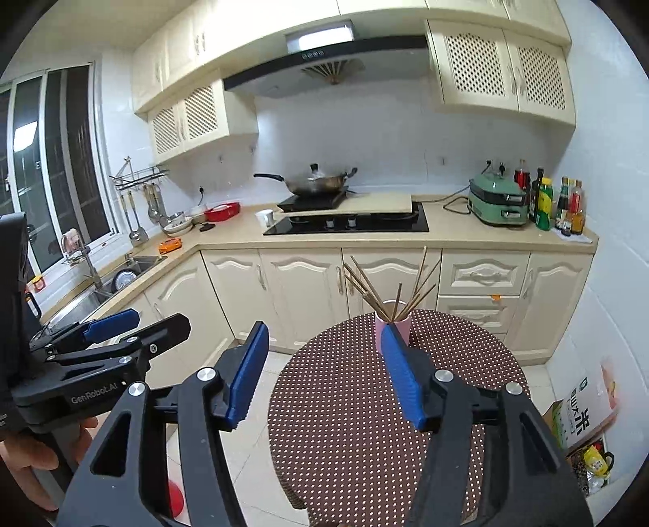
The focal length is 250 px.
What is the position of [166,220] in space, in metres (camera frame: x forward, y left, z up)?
(1.501, 1.116, 0.312)

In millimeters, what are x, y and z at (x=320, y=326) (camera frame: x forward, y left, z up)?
(1259, 17, -321)

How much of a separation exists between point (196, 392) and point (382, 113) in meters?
1.454

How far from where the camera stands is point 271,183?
1.575m

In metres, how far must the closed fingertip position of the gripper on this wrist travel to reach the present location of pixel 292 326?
1.238

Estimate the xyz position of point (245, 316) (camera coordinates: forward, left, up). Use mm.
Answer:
(1407, 463, -310)

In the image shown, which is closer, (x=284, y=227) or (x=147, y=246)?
(x=284, y=227)

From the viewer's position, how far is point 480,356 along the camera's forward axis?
47.0 cm

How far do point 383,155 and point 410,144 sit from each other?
0.167 metres

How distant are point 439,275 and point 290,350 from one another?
3.179 feet

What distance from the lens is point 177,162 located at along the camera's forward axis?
1578mm

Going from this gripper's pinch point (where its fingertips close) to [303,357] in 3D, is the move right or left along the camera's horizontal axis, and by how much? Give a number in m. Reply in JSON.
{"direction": "left", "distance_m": 0.051}

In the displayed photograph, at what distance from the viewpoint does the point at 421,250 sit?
90.5cm

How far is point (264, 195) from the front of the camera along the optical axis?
163.5cm

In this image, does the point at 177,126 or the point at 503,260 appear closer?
the point at 503,260

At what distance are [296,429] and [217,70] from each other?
1598mm

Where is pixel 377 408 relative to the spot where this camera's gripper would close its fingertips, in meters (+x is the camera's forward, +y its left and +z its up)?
(0.288, -0.104, -0.243)

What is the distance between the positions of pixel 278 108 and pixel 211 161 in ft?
2.194

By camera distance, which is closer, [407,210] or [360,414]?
[360,414]

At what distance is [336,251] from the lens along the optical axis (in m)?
1.018

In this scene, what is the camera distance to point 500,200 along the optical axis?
2.682 feet

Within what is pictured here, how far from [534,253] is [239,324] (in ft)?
5.246

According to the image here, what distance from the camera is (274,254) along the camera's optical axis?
1.119 metres

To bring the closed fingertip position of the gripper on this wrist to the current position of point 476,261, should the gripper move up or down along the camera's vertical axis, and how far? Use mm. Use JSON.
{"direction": "up", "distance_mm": 47}

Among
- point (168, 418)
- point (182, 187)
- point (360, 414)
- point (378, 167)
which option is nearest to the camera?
point (168, 418)

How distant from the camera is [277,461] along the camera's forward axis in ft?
1.113

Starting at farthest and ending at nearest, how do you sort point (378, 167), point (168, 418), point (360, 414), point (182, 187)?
point (182, 187) → point (378, 167) → point (360, 414) → point (168, 418)
